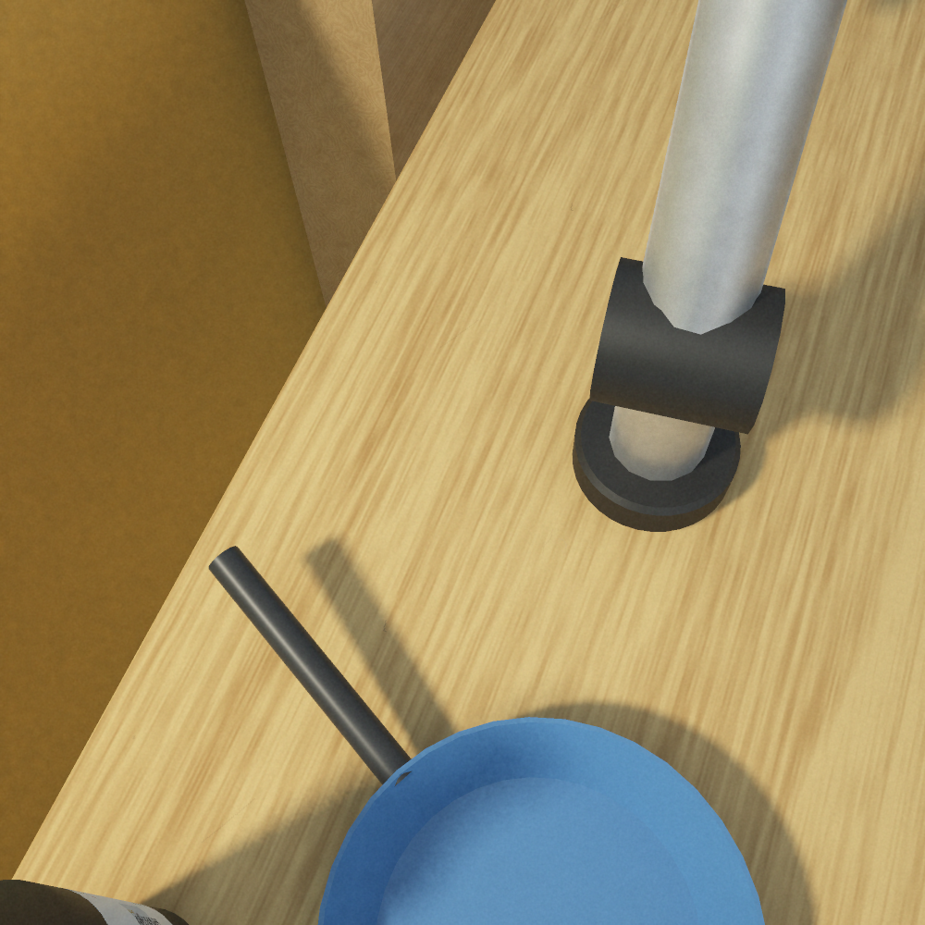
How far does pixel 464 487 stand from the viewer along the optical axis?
2.334ft

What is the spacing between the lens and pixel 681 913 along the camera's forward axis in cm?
57.8

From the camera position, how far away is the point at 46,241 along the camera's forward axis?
767 millimetres

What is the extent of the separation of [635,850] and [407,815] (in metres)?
0.136

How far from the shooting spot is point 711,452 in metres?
0.678

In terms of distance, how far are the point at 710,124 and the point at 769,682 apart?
1.144 ft

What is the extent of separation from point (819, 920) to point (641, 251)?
487mm

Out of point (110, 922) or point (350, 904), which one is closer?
point (110, 922)

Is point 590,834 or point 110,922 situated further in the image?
point 590,834

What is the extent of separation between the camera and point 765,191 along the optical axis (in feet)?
1.623

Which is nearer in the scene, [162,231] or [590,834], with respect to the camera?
[590,834]

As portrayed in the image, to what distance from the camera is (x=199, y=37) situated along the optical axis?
870 millimetres

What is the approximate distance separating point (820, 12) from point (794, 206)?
1.263ft

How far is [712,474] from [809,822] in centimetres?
22.2

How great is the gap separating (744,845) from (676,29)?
693 millimetres

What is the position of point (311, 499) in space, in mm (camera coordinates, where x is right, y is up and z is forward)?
(-106, -26, 712)

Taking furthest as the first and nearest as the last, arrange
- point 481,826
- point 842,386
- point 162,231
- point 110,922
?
point 162,231, point 842,386, point 481,826, point 110,922

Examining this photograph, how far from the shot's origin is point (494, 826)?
1.979 ft

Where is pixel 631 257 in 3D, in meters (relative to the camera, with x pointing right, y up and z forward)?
(0.133, 0.161, 0.798)

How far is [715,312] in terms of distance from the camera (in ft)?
1.753

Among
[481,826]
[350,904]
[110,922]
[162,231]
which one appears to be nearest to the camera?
[110,922]

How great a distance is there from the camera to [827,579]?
26.42 inches

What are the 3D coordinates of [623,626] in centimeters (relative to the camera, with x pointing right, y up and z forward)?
(10.5, -10.7, 66.1)
